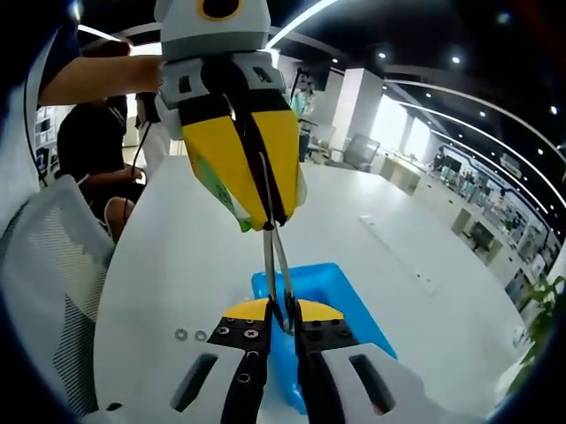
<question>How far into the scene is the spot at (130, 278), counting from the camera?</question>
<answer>About 0.194m from the camera.</answer>
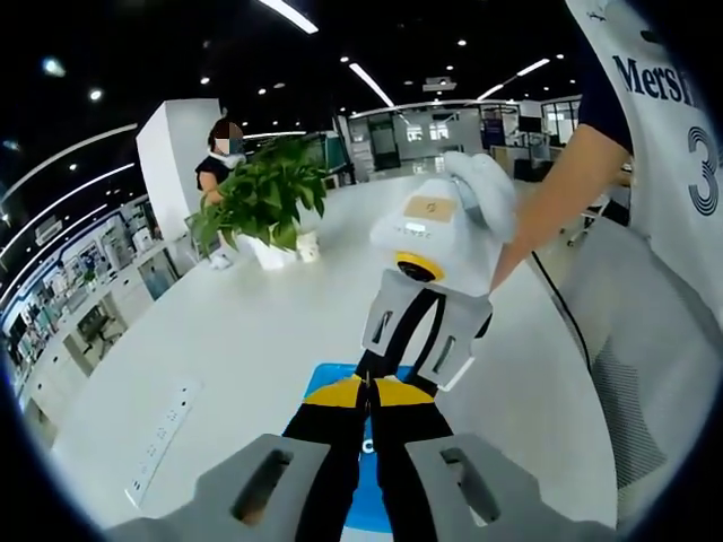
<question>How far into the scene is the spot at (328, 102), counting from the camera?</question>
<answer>About 1.470m from the camera.</answer>
